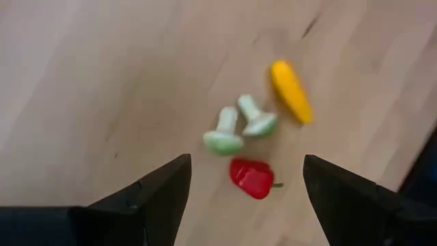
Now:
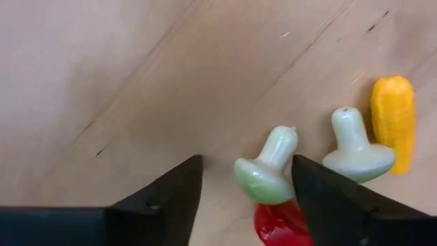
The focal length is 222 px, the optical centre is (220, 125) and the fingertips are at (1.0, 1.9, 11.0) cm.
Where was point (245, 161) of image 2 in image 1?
[209, 131]
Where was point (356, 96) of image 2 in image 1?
[264, 79]
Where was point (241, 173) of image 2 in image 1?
[208, 140]
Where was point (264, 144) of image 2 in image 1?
[219, 121]
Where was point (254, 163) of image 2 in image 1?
[214, 130]
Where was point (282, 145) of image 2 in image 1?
[228, 117]
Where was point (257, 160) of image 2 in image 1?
[216, 129]
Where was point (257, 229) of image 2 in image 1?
[233, 180]
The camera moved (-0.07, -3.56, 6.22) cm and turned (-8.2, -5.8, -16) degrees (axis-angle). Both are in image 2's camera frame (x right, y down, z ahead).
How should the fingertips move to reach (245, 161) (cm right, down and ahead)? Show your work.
In image 1: (209, 131)
Lens distortion: small
Corrected for the turn = (209, 131) rotated by (8.2, 5.8, 16) degrees = (234, 99)
Shift in y = 99 - 161 = -62 px
Pixels from centre = 99 - 125 = -26 px
Depth = (focal length * move down - pixels from centre * move ahead) / shift = (222 * (-3.56) - (-26) * 6.22) / (-62) = (-790.32 - (-161.72)) / (-62) = -628.6 / (-62) = 10.1 cm
Right of the camera = (x - centre x) * depth / focal length = (245 - 220) * 10.1 / 222 = 1.1 cm
Down from the camera = (y - centre y) * depth / focal length = (161 - 125) * 10.1 / 222 = 1.6 cm
From the fingertips = (right, down, depth) - fingertips = (1.1, 1.6, 10.1) - (1.0, 1.9, 11.0) = (0.1, -0.3, -0.9) cm
Between the fingers? yes
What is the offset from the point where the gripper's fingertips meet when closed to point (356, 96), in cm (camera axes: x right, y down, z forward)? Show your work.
In image 1: (264, 79)
Lens distortion: small
Corrected for the turn = (264, 79) rotated by (8.2, 5.8, 16) degrees = (306, 62)
Shift in x = 306 - 356 = -50 px
Pixels from centre = 306 - 220 = 86 px
Depth = (focal length * move right - pixels from centre * move ahead) / shift = (222 * (-0.07) - 86 * 6.22) / (-50) = (-15.54 - 534.92) / (-50) = -550.46 / (-50) = 11.0 cm
Right of the camera = (x - centre x) * depth / focal length = (356 - 220) * 11.0 / 222 = 6.7 cm
Down from the camera = (y - centre y) * depth / focal length = (96 - 125) * 11.0 / 222 = -1.4 cm
From the fingertips = (right, down, depth) - fingertips = (6.7, -1.4, 11.0) - (1.0, 1.9, 11.0) = (5.7, -3.3, 0.0) cm
Between the fingers? no
